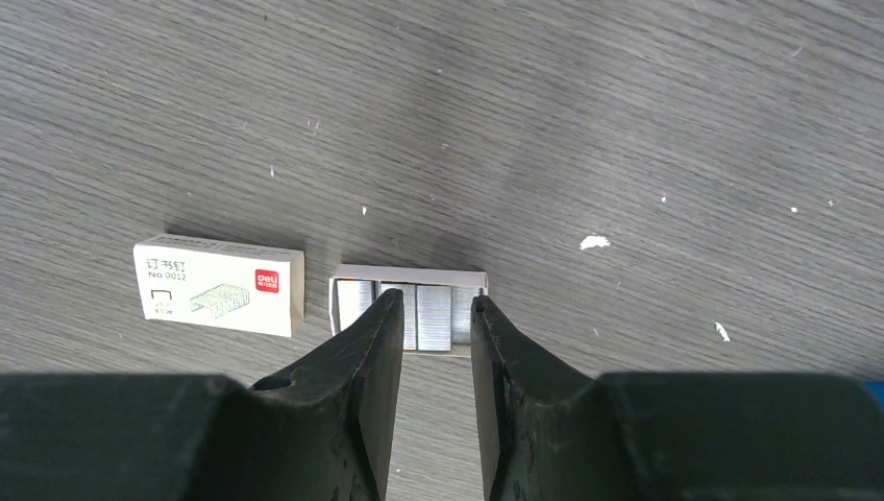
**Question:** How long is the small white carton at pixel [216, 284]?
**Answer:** It measures roughly 0.057 meters.

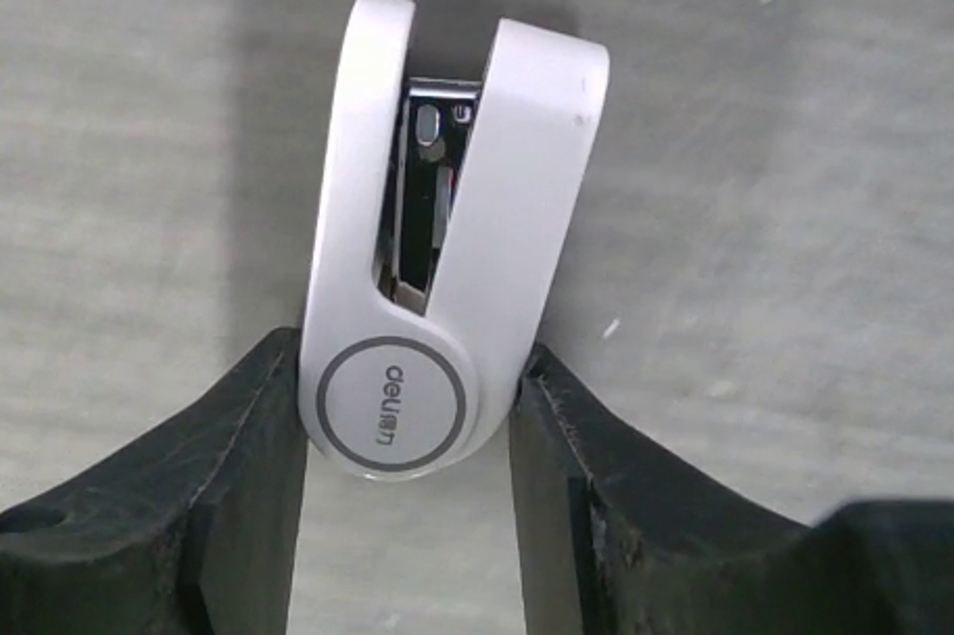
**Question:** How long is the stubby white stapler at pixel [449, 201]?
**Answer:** It measures roughly 0.056 meters.

